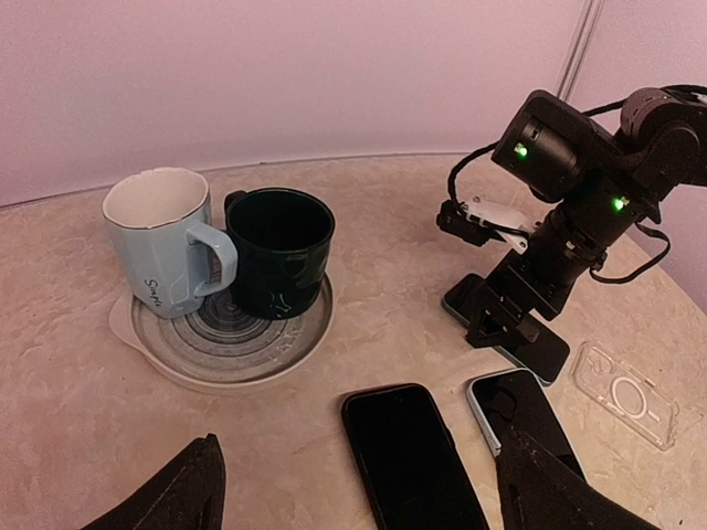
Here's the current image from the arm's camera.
1. If a detector's box for the phone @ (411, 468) landed squarely on the dark green mug, is the box displaced to the left or right of where it belongs?
left
2. In a left-right flipped copy of this picture, which side would the phone be on relative to the dark green mug, right or left?
left
